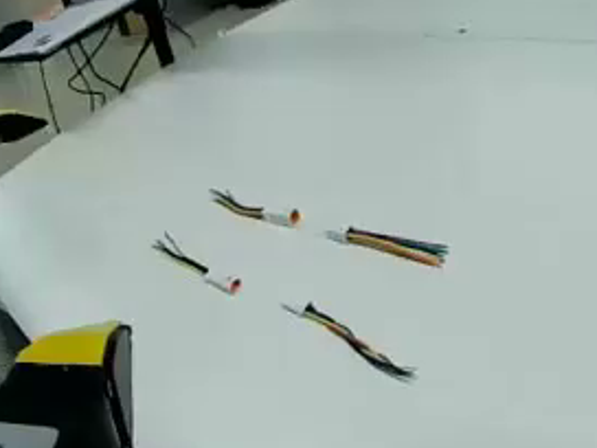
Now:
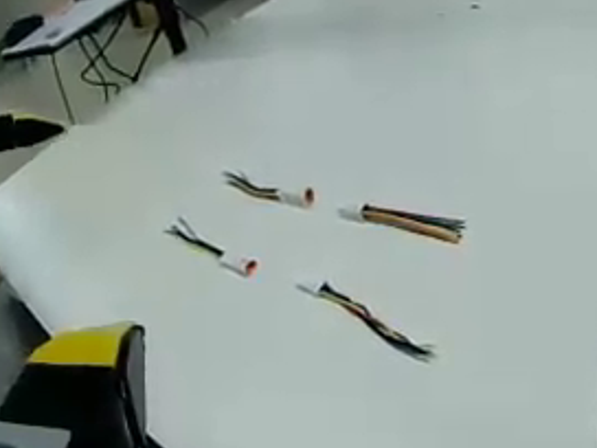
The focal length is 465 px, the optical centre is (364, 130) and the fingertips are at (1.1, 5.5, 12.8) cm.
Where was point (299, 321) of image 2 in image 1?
[282, 341]
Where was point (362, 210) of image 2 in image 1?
[346, 233]
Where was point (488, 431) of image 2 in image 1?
out of view
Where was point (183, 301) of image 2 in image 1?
[167, 316]
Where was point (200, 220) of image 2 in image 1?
[186, 237]
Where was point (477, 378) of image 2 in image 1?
[461, 401]
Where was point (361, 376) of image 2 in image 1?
[344, 396]
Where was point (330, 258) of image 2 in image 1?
[314, 278]
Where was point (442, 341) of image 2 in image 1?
[423, 363]
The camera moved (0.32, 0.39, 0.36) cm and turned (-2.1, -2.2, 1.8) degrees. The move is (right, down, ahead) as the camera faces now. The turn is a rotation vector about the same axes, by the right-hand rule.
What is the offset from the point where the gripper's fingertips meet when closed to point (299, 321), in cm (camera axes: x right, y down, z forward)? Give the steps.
Match in image 1: (282, 341)
Lens distortion: too large to triangulate
Estimated depth ≈ 23.5 cm
Right of the camera ≈ -3.5 cm
Down from the camera ≈ 10.4 cm
Offset = (right, down, depth) − fingertips = (-3.5, 10.4, 23.5) − (1.1, 5.5, 12.8) = (-4.6, 4.9, 10.7) cm
If I closed now, would that point be between the fingertips? no
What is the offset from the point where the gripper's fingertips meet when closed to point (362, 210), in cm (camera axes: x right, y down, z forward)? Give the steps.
Match in image 1: (346, 233)
Lens distortion: small
Without the rotation = (346, 233) rotated by (2.1, 2.2, -1.8) degrees = (367, 215)
Disparity in x = 367 − 362 = 5 px, too small to triangulate
Estimated depth ≈ 30.0 cm
Right of the camera = (x − centre x) × depth / focal length = (362 − 364) × 30.0 / 465 = -0.1 cm
Down from the camera = (y − centre y) × depth / focal length = (210 − 130) × 30.0 / 465 = 5.2 cm
Offset = (right, down, depth) − fingertips = (-0.1, 5.2, 30.0) − (1.1, 5.5, 12.8) = (-1.2, -0.3, 17.2) cm
If I closed now, would that point be between the fingertips? no
